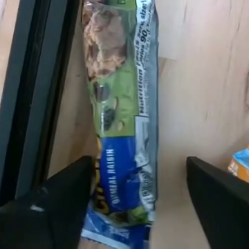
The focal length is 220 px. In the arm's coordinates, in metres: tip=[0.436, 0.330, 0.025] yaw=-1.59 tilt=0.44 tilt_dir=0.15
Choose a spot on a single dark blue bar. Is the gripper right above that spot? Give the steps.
Single dark blue bar: at (120, 118)
Going straight down, the gripper lands at: (139, 165)
Offset right in the image ~ -0.006 m
Offset up in the image ~ 0.020 m
Image right, in the arm's axes = (cos(yaw), sin(yaw)) = (cos(-1.59), sin(-1.59)) = (-0.019, -1.000)
Image up, in the arm's axes = (-sin(yaw), cos(yaw)) = (1.000, -0.019)
Move = offset right * image right + offset up * image up = -0.006 * (-0.019, -1.000) + 0.020 * (1.000, -0.019) = (0.020, 0.006) m
New position = tip + move = (0.436, 0.330) + (0.020, 0.006) = (0.456, 0.336) m
Distance to move = sqrt(0.020**2 + 0.006**2) = 0.021 m
Lined up (within 0.02 m)? 0.021 >= 0.02, so no
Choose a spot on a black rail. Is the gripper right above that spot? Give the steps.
Black rail: at (28, 104)
Going straight down, the gripper lands at: (139, 165)
Offset right in the image ~ -0.047 m
Offset up in the image ~ 0.028 m
Image right, in the arm's axes = (cos(yaw), sin(yaw)) = (cos(-1.59), sin(-1.59)) = (-0.019, -1.000)
Image up, in the arm's axes = (-sin(yaw), cos(yaw)) = (1.000, -0.019)
Move = offset right * image right + offset up * image up = -0.047 * (-0.019, -1.000) + 0.028 * (1.000, -0.019) = (0.029, 0.046) m
New position = tip + move = (0.436, 0.330) + (0.029, 0.046) = (0.465, 0.376) m
Distance to move = sqrt(0.029**2 + 0.046**2) = 0.054 m
Lined up (within 0.02 m)? 0.054 >= 0.02, so no
